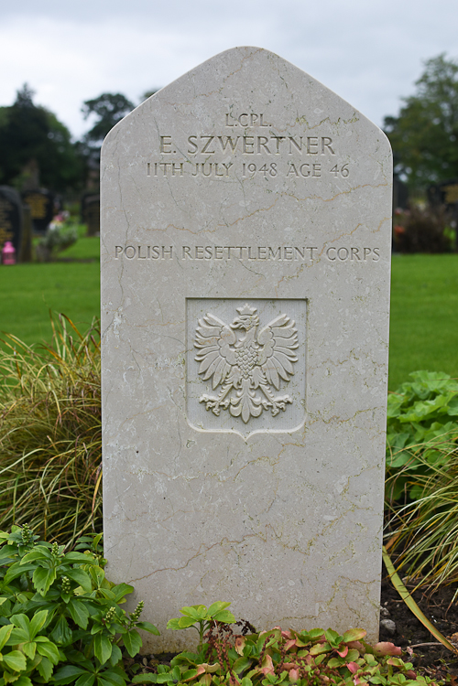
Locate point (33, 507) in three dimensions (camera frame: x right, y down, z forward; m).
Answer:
(-1.01, 0.85, 2.85)

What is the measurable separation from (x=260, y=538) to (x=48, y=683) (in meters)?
0.93

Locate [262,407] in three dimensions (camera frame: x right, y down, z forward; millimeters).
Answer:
(137, 264, 2250)

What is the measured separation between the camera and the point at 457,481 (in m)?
2.71

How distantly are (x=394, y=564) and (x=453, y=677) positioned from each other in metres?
0.71

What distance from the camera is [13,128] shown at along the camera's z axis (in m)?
45.9

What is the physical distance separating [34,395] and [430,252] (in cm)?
1476

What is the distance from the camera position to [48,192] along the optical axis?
22312mm

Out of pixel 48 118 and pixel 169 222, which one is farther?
pixel 48 118

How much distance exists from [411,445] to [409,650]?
983 mm

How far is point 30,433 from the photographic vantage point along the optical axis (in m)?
3.11

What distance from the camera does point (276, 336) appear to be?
7.24 ft

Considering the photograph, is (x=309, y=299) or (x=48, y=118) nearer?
(x=309, y=299)

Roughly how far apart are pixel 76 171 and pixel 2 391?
50124 mm

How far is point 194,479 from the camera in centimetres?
225

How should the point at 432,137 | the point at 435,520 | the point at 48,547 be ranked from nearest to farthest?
the point at 48,547, the point at 435,520, the point at 432,137

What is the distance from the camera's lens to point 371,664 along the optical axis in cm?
210

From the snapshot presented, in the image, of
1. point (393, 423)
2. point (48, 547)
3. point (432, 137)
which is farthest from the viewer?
point (432, 137)

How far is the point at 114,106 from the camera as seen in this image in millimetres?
68062

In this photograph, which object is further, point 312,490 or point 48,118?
point 48,118

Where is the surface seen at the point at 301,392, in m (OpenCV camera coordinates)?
(0.30, 0.20, 2.24)

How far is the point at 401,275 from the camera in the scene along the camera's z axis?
10867mm

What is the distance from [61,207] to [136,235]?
43202mm
